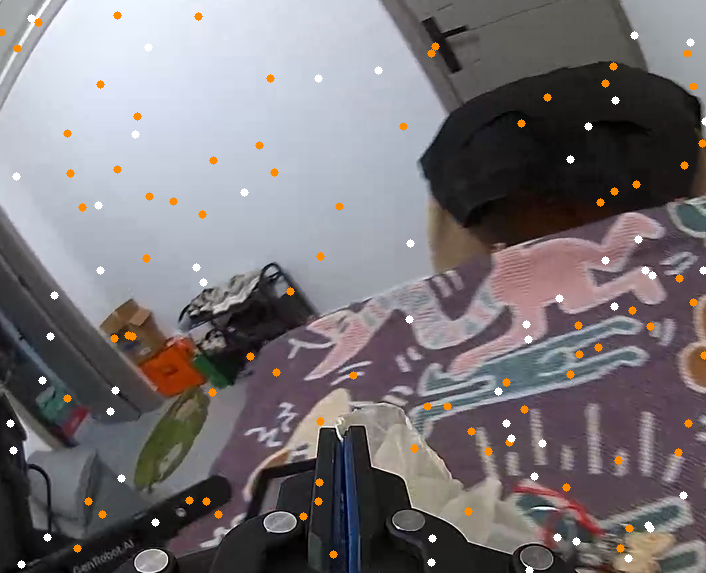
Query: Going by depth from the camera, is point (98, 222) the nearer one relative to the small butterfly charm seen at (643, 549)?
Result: no
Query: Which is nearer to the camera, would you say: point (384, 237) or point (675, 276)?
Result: point (675, 276)
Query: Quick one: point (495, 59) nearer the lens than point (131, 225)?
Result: yes
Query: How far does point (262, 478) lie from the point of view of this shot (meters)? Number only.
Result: 0.32
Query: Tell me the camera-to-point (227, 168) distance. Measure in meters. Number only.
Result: 1.78
